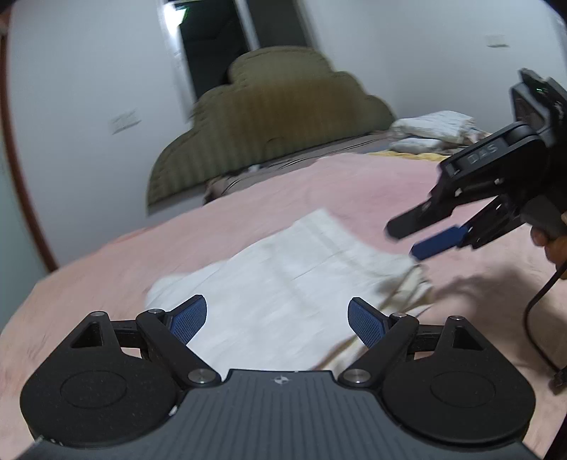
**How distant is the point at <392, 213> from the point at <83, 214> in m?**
About 1.61 m.

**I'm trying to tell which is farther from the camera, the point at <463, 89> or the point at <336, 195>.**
The point at <463, 89>.

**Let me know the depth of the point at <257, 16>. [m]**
About 1.43 m.

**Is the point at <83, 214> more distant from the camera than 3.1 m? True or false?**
False.

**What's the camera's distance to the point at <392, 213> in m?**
About 0.43 m.

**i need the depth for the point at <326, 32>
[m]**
About 1.64 m.

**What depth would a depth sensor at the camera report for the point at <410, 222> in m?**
About 0.18 m.

